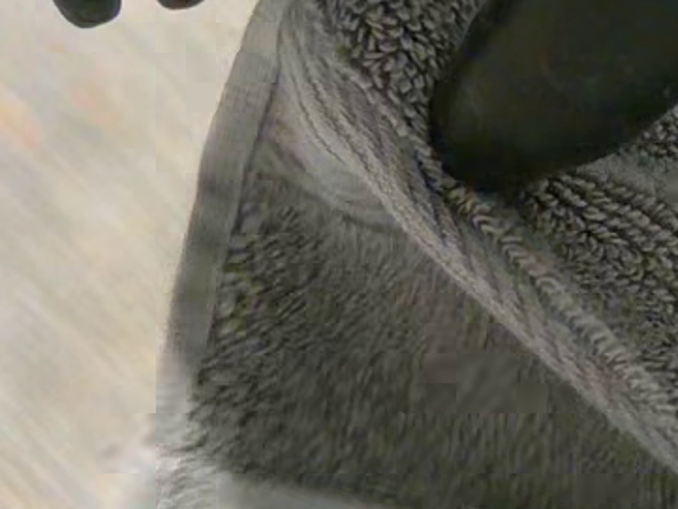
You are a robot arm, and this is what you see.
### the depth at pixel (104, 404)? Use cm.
Somewhere near 57.8 cm.

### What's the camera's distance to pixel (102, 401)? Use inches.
Roughly 22.8 in from the viewpoint.

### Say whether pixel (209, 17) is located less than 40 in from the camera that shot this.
yes

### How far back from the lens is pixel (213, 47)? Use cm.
56.4 cm.

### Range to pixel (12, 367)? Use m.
It's about 0.566 m away.

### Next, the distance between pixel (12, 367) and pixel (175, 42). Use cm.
Just about 26.9 cm.

